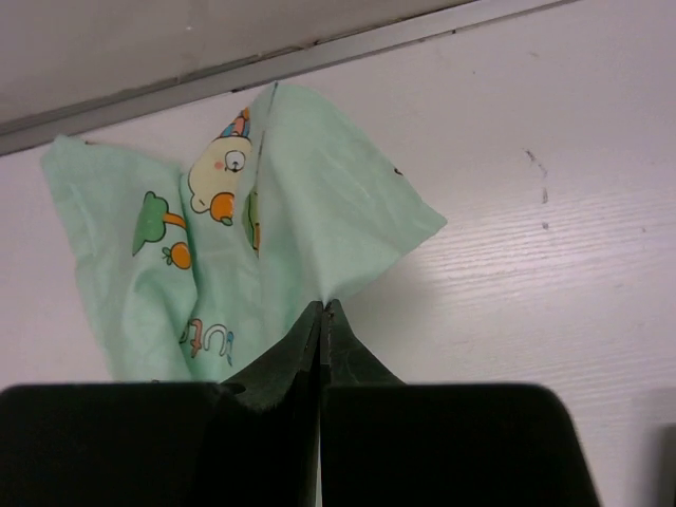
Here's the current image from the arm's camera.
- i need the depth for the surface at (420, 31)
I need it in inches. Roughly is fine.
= 14
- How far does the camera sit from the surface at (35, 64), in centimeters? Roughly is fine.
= 36
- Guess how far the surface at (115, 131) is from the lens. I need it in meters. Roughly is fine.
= 0.39
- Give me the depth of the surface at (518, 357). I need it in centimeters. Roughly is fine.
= 28
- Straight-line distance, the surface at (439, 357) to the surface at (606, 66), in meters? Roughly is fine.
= 0.25
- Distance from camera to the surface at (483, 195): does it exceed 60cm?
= No
